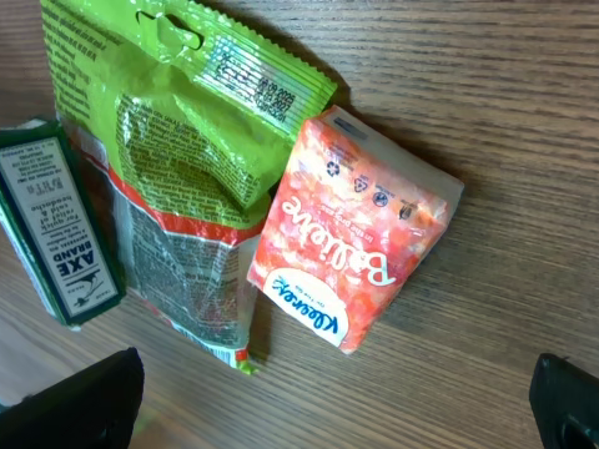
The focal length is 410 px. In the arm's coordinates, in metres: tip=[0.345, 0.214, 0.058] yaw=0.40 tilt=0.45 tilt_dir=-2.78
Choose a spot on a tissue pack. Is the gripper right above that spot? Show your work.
Tissue pack: at (347, 231)
Spot straight below the gripper: (396, 282)
Gap right in the image ≈ -0.017 m
Gap up in the image ≈ 0.016 m
Image right, in the arm's axes = (cos(yaw), sin(yaw)) = (cos(0.40), sin(0.40)) = (0.921, 0.389)
Image up, in the arm's axes = (-sin(yaw), cos(yaw)) = (-0.389, 0.921)
Move = gap right * image right + gap up * image up = -0.017 * (0.921, 0.389) + 0.016 * (-0.389, 0.921) = (-0.022, 0.008) m
Goal = tip + move = (0.345, 0.214) + (-0.022, 0.008) = (0.323, 0.222) m
Length of the move = sqrt((-0.022)^2 + 0.008^2) = 0.023 m
Lined up (within 0.02 m)? 0.023 >= 0.02, so no
